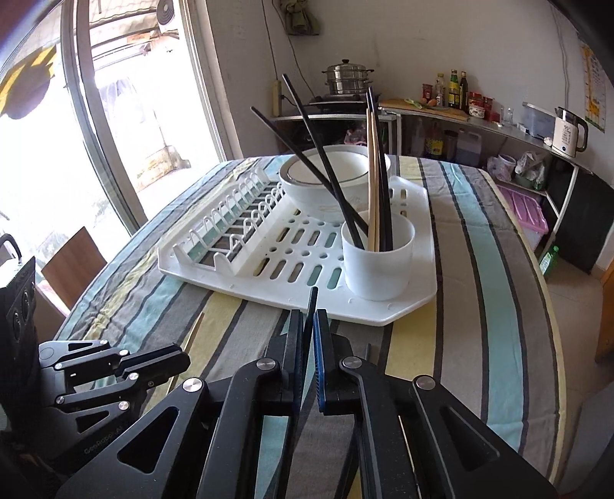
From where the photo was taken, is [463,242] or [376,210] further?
[463,242]

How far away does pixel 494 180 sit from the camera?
1015mm

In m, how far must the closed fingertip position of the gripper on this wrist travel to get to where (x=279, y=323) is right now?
0.11

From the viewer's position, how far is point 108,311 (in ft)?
0.90

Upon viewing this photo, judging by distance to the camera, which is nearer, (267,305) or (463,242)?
(267,305)

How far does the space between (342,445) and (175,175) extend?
3.81 m

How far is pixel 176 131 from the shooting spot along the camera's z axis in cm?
245.3

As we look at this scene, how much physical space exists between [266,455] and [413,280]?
211 millimetres

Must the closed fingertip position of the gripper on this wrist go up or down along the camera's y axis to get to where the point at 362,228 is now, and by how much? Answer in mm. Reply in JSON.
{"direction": "up", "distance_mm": 65}

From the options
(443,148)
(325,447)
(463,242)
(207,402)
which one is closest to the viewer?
(207,402)

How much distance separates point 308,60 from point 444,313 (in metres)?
1.78

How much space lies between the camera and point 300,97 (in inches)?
53.34

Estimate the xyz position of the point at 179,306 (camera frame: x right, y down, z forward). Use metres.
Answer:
(-0.159, 0.061, 0.264)

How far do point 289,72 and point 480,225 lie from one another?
1501mm

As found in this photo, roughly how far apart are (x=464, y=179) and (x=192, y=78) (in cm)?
133.0

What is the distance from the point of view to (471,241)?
0.27 metres

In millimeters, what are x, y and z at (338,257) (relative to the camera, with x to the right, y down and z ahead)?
(39, 0, 277)

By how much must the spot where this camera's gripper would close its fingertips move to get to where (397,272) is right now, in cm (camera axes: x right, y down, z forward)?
(7.8, -2.4, 6.4)

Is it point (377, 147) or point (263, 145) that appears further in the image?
point (263, 145)

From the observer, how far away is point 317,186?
0.861ft

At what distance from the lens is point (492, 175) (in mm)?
1003

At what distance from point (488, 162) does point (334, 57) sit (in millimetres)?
1200

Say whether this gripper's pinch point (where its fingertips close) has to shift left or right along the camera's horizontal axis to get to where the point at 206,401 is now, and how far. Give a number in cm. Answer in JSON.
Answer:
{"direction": "left", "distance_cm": 3.4}

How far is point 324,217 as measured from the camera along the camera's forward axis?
0.998ft

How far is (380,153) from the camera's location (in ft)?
0.71

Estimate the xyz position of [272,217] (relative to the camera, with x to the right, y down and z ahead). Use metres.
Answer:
(-0.049, -0.060, 0.346)

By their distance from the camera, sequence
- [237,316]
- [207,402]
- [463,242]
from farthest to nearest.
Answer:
[463,242] > [237,316] > [207,402]
